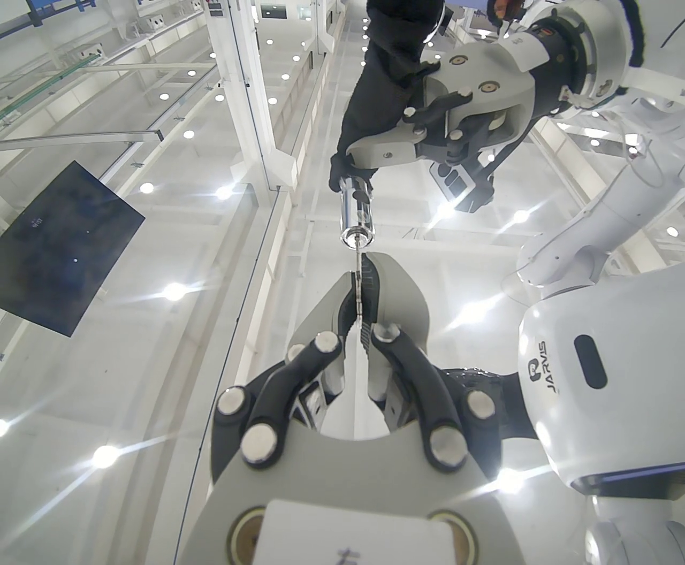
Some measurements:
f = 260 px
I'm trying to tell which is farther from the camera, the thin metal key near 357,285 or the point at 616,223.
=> point at 616,223
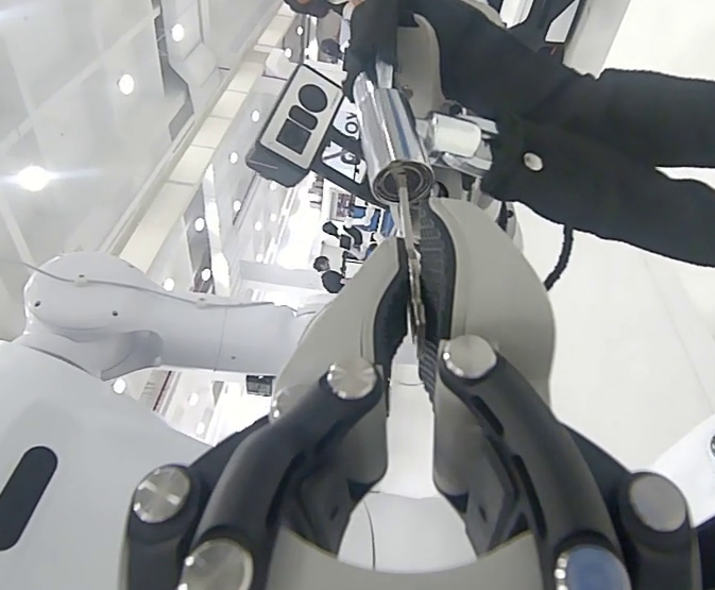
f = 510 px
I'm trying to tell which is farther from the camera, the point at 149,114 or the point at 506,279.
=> point at 149,114
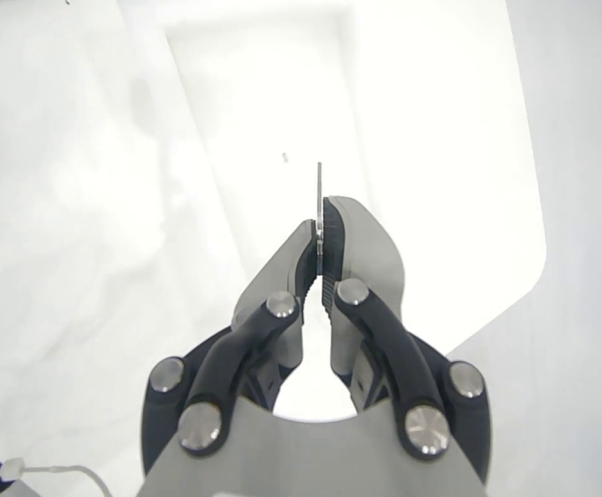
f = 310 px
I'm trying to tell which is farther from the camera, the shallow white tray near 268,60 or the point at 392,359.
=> shallow white tray near 268,60
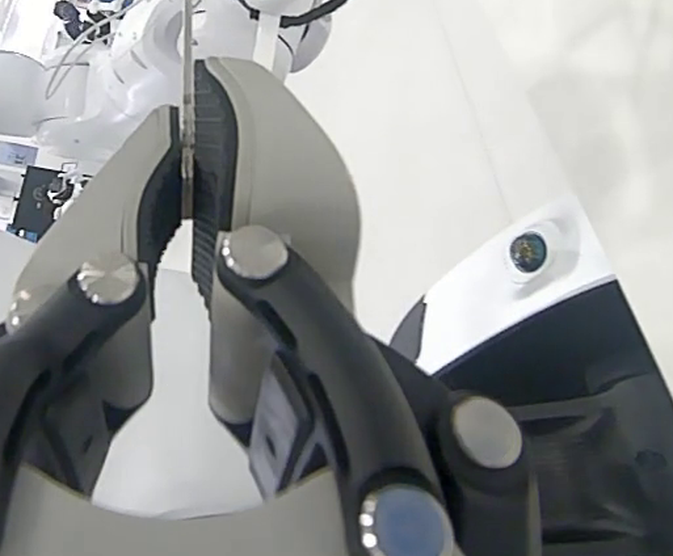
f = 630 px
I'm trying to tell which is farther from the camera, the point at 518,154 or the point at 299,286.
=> point at 518,154
